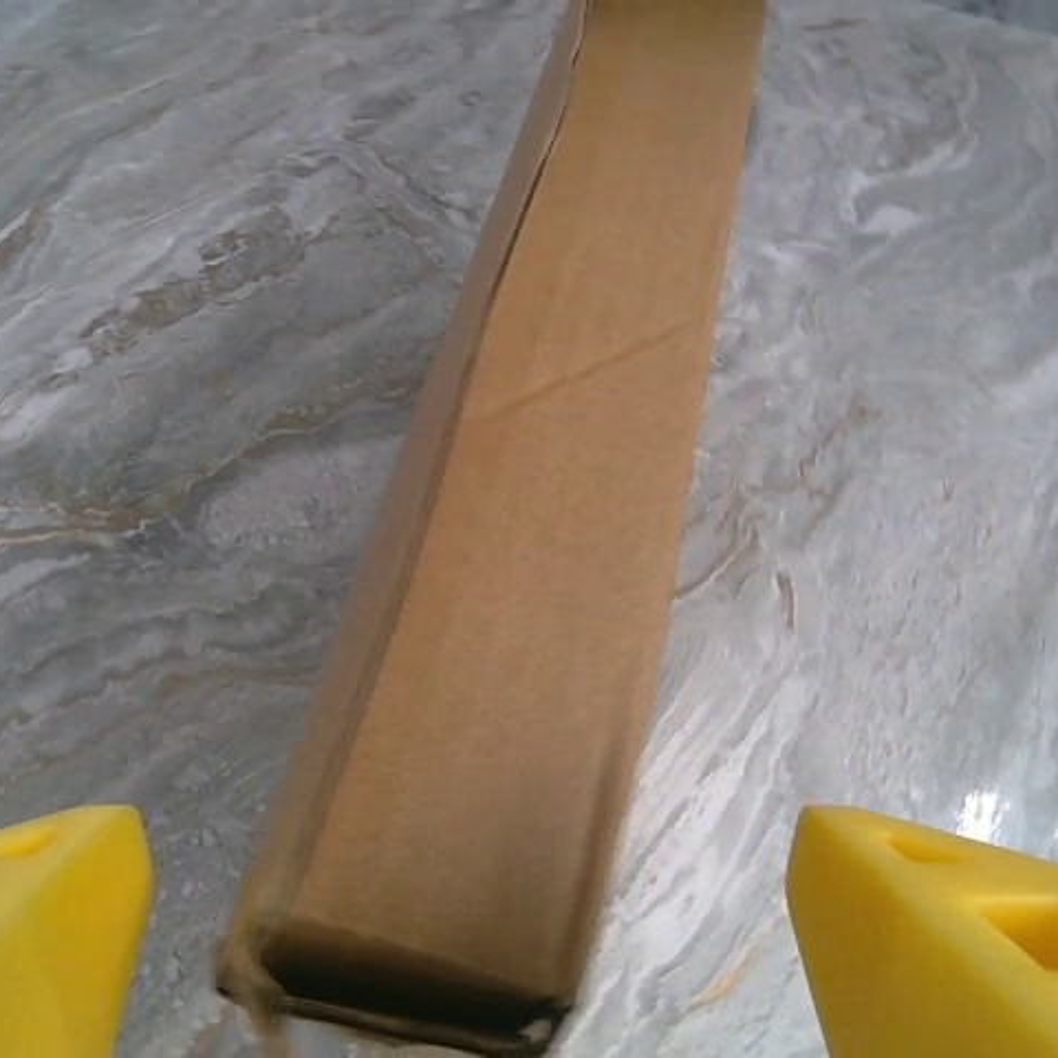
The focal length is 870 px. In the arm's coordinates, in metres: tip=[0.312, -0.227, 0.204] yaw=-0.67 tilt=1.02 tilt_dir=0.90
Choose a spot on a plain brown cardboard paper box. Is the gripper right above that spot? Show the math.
Plain brown cardboard paper box: pixel (424, 893)
Spot straight below the gripper: (468, 895)
Gap right in the picture ≈ -0.006 m
Gap up in the picture ≈ -0.001 m
Picture right, in the arm's axes = (cos(yaw), sin(yaw)) = (cos(-0.67), sin(-0.67)) = (0.784, -0.621)
Picture up, in the arm's axes = (-sin(yaw), cos(yaw)) = (0.621, 0.784)
Move = gap right * picture right + gap up * picture up = -0.006 * (0.784, -0.621) + (-0.001) * (0.621, 0.784) = (-0.005, 0.003) m
New position = tip + move = (0.312, -0.227) + (-0.005, 0.003) = (0.307, -0.224) m
Distance to move = sqrt((-0.005)^2 + 0.003^2) = 0.006 m
Lined up (within 0.02 m)? 0.006 < 0.02, so yes
